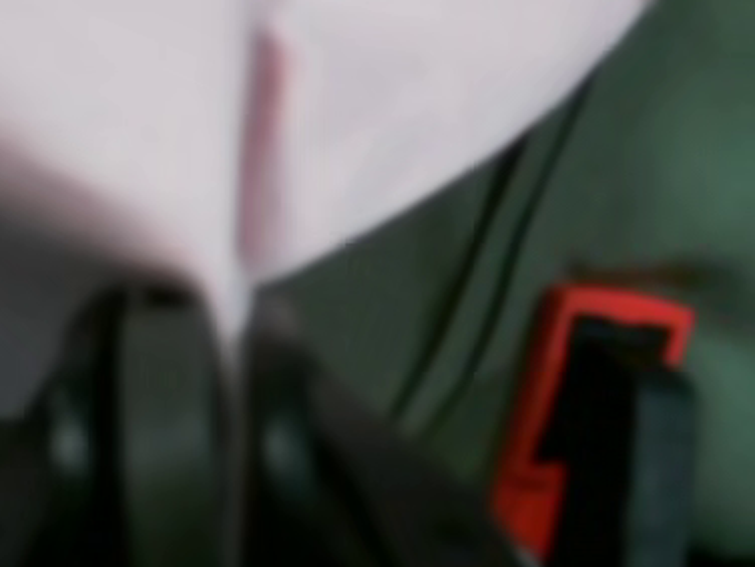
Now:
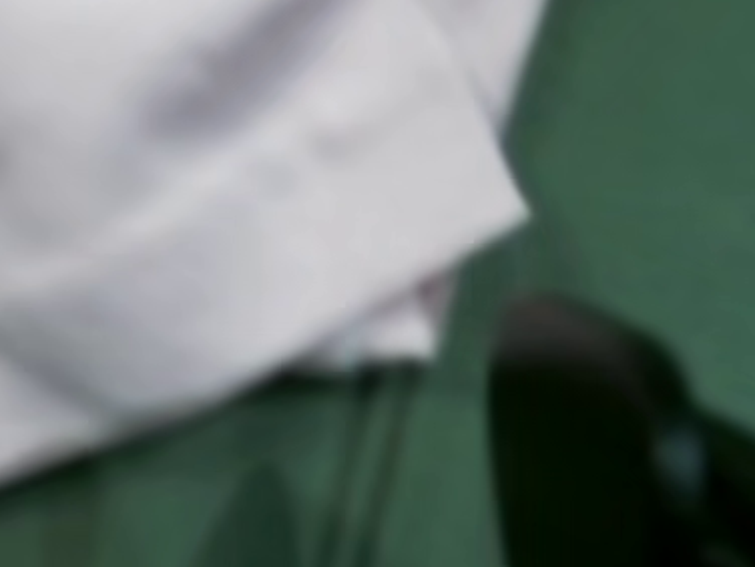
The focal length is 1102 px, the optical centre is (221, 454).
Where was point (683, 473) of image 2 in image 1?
on the gripper
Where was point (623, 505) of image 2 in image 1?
on the gripper
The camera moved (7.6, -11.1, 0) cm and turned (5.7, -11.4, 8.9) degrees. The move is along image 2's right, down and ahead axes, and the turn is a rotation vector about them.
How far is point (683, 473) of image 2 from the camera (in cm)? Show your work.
In image 1: it moves with the camera, so can't triangulate
Estimated depth: about 7.6 cm
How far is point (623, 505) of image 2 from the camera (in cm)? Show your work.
In image 1: it moves with the camera, so can't triangulate
Estimated depth: about 8.1 cm
